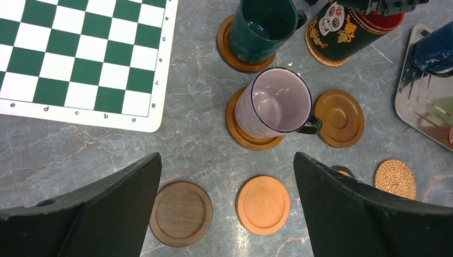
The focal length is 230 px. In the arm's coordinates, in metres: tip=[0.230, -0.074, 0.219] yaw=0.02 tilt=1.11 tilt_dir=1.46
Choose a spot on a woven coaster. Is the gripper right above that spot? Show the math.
Woven coaster: pixel (393, 176)
Where the gripper would land: (192, 170)
Gap right in the image ≈ 0.385 m
Gap up in the image ≈ -0.011 m
Image right, in the arm's axes = (cos(yaw), sin(yaw)) = (cos(0.02), sin(0.02)) = (1.000, 0.020)
Image up, in the arm's axes = (-sin(yaw), cos(yaw)) = (-0.020, 1.000)
Move = gap right · image right + gap up · image up = 0.385 · (1.000, 0.020) + (-0.011) · (-0.020, 1.000) = (0.385, -0.003) m
Target = tip + move = (0.230, -0.074) + (0.385, -0.003) = (0.615, -0.077) m
Length of the move = √(0.385² + (-0.003)²) = 0.385 m
Lined up (within 0.02 m)? 0.385 ≥ 0.02, so no
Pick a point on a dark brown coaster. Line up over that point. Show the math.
Dark brown coaster: pixel (245, 68)
Where the gripper would land: (192, 170)
Gap right in the image ≈ 0.082 m
Gap up in the image ≈ 0.168 m
Image right, in the arm's axes = (cos(yaw), sin(yaw)) = (cos(0.02), sin(0.02)) = (1.000, 0.020)
Image up, in the arm's axes = (-sin(yaw), cos(yaw)) = (-0.020, 1.000)
Move = gap right · image right + gap up · image up = 0.082 · (1.000, 0.020) + 0.168 · (-0.020, 1.000) = (0.079, 0.170) m
Target = tip + move = (0.230, -0.074) + (0.079, 0.170) = (0.309, 0.096) m
Length of the move = √(0.079² + 0.170²) = 0.187 m
Lined up already (within 0.02 m)? 0.187 ≥ 0.02, so no
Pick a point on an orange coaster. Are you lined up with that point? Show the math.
Orange coaster: pixel (263, 203)
Where the gripper would land: (192, 170)
Gap right in the image ≈ 0.112 m
Gap up in the image ≈ -0.051 m
Image right, in the arm's axes = (cos(yaw), sin(yaw)) = (cos(0.02), sin(0.02)) = (1.000, 0.020)
Image up, in the arm's axes = (-sin(yaw), cos(yaw)) = (-0.020, 1.000)
Move = gap right · image right + gap up · image up = 0.112 · (1.000, 0.020) + (-0.051) · (-0.020, 1.000) = (0.113, -0.049) m
Target = tip + move = (0.230, -0.074) + (0.113, -0.049) = (0.343, -0.123) m
Length of the move = √(0.113² + (-0.049)²) = 0.123 m
Lined up (within 0.02 m)? 0.123 ≥ 0.02, so no
